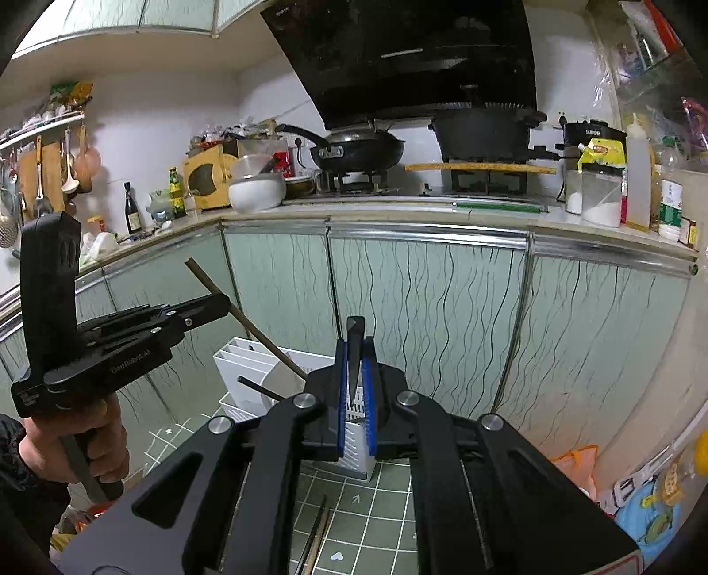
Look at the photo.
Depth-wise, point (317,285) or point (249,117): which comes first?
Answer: Point (317,285)
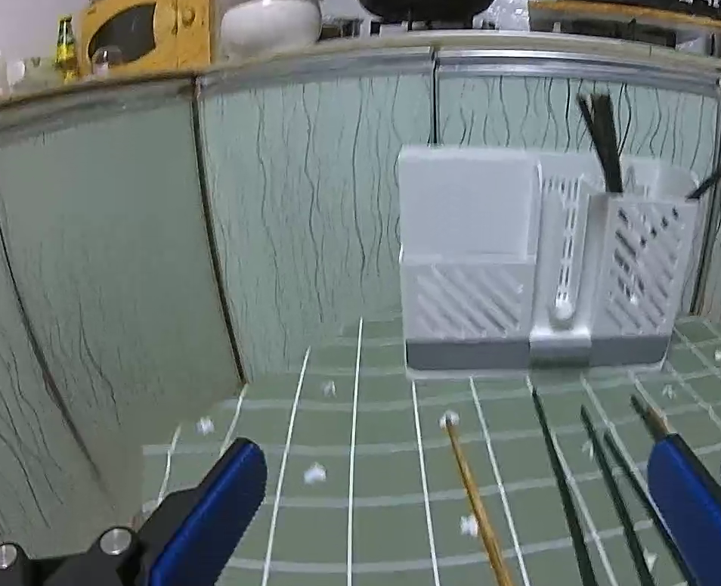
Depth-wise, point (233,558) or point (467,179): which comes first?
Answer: Point (233,558)
